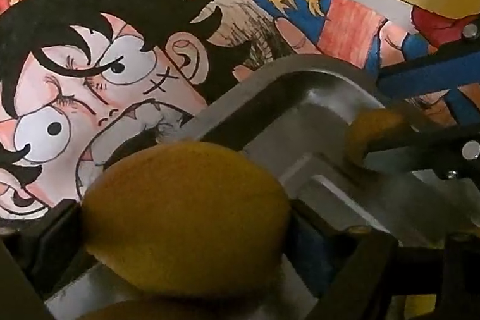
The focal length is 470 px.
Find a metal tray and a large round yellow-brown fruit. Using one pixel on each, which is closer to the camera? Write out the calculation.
Metal tray: at (289, 114), depth: about 21.7 cm
Large round yellow-brown fruit: at (188, 220), depth: about 13.4 cm
Depths: 13.4 < 21.7
Closer to the camera: large round yellow-brown fruit
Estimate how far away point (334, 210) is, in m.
0.188
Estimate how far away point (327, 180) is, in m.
0.196
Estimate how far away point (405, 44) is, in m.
0.225
